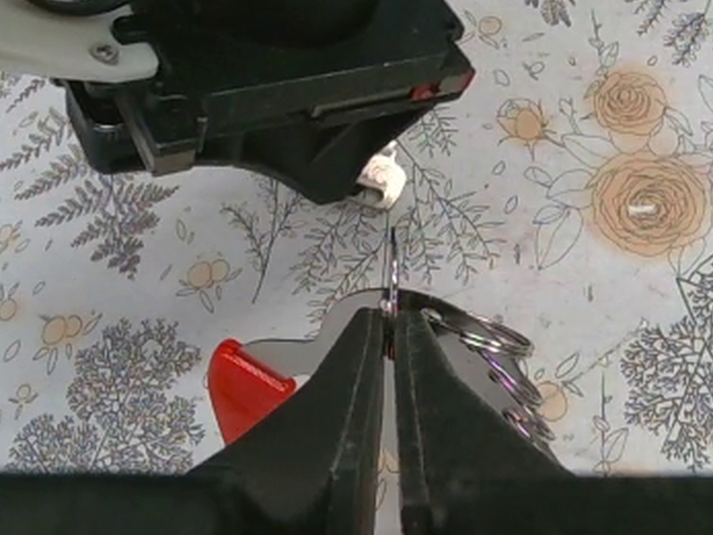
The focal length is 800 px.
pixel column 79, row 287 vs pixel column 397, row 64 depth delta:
5 inches
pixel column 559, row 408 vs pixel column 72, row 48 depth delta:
4 inches
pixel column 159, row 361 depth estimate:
12 inches
